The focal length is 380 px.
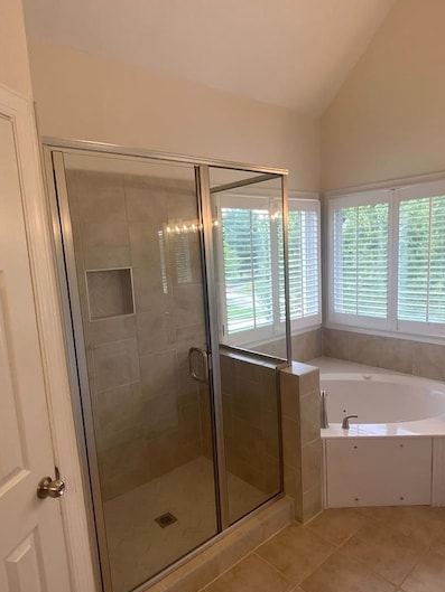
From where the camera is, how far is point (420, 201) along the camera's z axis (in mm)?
3037

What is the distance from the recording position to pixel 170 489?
102 inches

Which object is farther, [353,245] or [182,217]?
[353,245]

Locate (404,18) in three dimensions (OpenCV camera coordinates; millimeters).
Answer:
(1357, -2062, 2885)

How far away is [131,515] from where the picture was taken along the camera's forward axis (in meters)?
2.36

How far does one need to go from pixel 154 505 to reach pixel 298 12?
335 cm

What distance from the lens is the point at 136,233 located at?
8.48 ft

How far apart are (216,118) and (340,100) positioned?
129 cm

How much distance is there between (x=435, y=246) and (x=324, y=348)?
4.66 feet

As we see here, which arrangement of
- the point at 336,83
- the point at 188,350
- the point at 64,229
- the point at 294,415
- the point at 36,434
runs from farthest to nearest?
the point at 336,83, the point at 188,350, the point at 294,415, the point at 64,229, the point at 36,434

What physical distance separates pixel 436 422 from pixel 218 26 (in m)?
2.85

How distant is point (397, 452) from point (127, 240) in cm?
219

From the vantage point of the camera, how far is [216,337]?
7.47 feet

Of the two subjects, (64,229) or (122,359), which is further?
(122,359)

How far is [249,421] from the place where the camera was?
8.13 ft

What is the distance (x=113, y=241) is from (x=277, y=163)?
63.0 inches

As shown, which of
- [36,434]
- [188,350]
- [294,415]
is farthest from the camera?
[188,350]

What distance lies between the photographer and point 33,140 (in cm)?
124

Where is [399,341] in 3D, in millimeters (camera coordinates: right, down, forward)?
(1548, 408, 3287)

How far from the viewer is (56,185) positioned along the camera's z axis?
4.82ft

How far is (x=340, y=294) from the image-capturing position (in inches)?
145

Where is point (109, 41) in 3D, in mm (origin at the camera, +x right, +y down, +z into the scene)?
(-626, -1412, 2200)

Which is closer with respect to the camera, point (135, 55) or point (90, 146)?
point (90, 146)
